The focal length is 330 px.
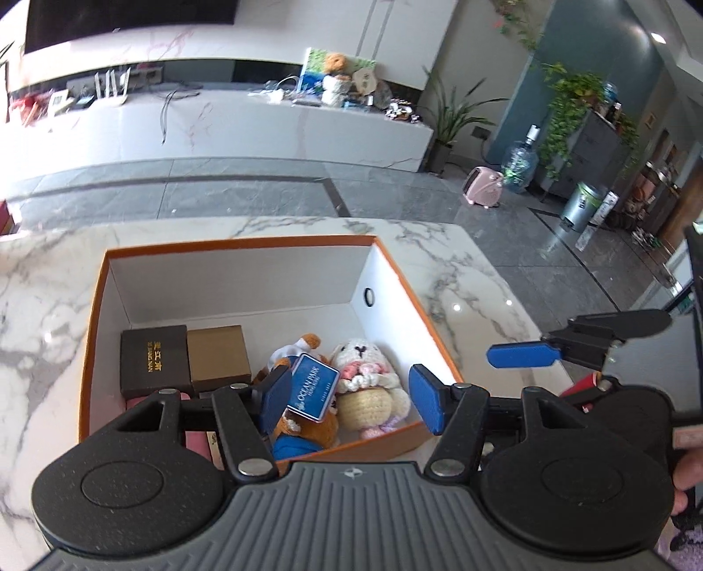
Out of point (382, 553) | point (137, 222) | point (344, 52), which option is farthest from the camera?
point (344, 52)

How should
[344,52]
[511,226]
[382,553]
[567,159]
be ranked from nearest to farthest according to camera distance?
[382,553] < [344,52] < [511,226] < [567,159]

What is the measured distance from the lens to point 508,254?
1.526 metres

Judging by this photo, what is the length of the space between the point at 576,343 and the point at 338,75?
68.54 inches

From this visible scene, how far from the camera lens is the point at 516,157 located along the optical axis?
2113 millimetres

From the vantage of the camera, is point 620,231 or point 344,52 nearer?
point 344,52

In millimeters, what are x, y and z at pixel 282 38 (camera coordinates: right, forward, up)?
(-358, 1282, 1306)

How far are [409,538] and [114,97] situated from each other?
1871mm

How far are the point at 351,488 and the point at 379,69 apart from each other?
201.0 cm

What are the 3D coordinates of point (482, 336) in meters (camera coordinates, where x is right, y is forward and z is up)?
(0.197, 0.470, -0.066)

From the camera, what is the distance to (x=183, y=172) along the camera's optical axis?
4.252 feet

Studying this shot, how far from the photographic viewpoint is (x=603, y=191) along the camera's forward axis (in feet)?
8.164

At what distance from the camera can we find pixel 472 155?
88.06 inches

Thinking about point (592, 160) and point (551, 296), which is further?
point (592, 160)

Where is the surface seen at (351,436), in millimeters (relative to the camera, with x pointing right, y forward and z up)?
(-1, 278, -130)

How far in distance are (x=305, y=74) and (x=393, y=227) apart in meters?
1.400

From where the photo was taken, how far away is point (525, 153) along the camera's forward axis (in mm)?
2063

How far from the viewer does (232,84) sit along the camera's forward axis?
57.45 inches

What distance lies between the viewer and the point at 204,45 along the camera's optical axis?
116.7cm

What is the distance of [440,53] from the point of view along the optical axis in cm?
155.2

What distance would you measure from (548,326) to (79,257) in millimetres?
1521

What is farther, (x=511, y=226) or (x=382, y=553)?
(x=511, y=226)

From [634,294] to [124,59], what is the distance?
144.83 inches
